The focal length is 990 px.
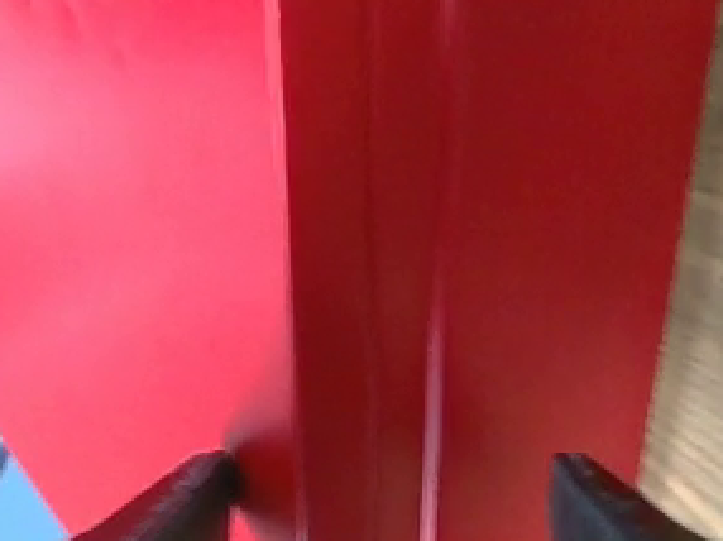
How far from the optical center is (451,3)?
0.368 feet

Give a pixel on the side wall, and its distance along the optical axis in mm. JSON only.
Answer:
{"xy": [388, 468], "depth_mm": 138}

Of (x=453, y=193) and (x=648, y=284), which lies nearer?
(x=453, y=193)

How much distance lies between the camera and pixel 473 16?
4.52 inches

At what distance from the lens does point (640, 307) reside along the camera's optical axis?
17.0 cm

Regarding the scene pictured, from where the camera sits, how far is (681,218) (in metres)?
0.170

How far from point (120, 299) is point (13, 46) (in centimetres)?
5.1

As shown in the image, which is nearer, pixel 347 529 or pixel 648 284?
pixel 347 529

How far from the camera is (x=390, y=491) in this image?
14.0 cm

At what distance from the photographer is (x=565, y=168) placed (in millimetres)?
137

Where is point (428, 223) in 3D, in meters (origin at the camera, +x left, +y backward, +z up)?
(-0.008, -0.122, 0.006)

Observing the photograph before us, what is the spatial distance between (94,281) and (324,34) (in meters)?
0.084

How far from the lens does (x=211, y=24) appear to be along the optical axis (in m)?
0.118

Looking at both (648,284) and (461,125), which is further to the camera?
(648,284)

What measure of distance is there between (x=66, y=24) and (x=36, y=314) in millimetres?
79

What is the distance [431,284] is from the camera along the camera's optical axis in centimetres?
12.6

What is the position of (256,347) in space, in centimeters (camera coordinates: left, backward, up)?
(1.3, -12.6, -1.0)

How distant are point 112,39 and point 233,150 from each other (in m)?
0.035
